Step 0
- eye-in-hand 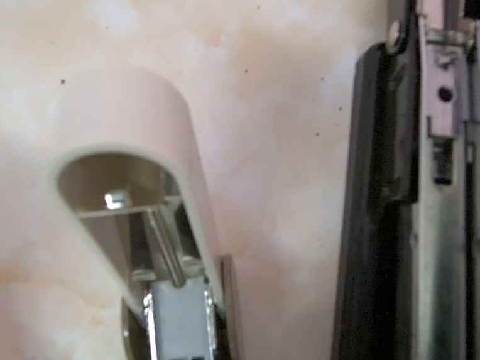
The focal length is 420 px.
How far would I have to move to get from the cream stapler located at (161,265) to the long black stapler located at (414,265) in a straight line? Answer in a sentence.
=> Measured point to point, the cream stapler located at (161,265) and the long black stapler located at (414,265) are 0.059 m apart.
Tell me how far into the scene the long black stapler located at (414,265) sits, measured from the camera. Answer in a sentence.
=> In camera coordinates, the long black stapler located at (414,265) has a depth of 0.098 m.
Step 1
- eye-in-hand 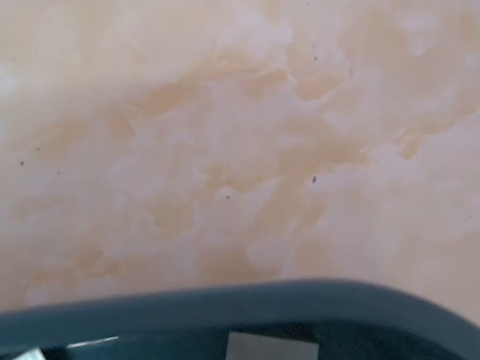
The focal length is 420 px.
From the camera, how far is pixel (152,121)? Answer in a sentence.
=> The range from the camera to pixel (152,121) is 0.134 m.
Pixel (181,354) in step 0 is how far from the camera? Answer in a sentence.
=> Along the camera's viewing axis, pixel (181,354) in step 0 is 0.102 m out.
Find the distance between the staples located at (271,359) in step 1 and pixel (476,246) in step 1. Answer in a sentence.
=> Measured in 3D, the distance from the staples located at (271,359) in step 1 to pixel (476,246) in step 1 is 0.075 m.
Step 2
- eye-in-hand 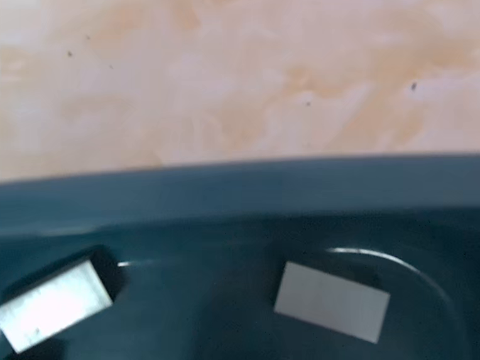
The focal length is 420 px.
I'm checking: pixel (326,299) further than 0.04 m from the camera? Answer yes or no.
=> Yes.
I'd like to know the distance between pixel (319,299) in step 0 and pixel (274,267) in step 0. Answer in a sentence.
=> A straight line from pixel (319,299) in step 0 to pixel (274,267) in step 0 would be 0.016 m long.
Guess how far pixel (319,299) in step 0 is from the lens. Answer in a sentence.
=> The distance between the lens and pixel (319,299) in step 0 is 0.123 m.
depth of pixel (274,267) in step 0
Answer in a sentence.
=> Pixel (274,267) in step 0 has a depth from the camera of 0.125 m.
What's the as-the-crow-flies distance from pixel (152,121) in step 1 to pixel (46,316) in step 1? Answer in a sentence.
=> The distance separating pixel (152,121) in step 1 and pixel (46,316) in step 1 is roughly 0.079 m.
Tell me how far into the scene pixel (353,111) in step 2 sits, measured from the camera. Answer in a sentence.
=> Looking through the camera, pixel (353,111) in step 2 is about 0.113 m away.
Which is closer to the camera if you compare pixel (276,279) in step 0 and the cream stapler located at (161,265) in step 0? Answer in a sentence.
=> Weighing pixel (276,279) in step 0 against the cream stapler located at (161,265) in step 0 for camera distance, the nearer is the cream stapler located at (161,265) in step 0.
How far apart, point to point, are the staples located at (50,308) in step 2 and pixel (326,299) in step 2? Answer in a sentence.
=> The Euclidean distance from the staples located at (50,308) in step 2 to pixel (326,299) in step 2 measures 0.068 m.
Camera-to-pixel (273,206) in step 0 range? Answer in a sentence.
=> Pixel (273,206) in step 0 has a depth from the camera of 0.128 m.
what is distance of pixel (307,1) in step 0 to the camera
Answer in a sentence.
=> The range from the camera to pixel (307,1) in step 0 is 0.137 m.
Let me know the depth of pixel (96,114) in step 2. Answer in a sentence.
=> Pixel (96,114) in step 2 lies at roughly 0.112 m from the camera.
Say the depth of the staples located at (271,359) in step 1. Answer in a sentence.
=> The distance from the camera to the staples located at (271,359) in step 1 is 0.122 m.
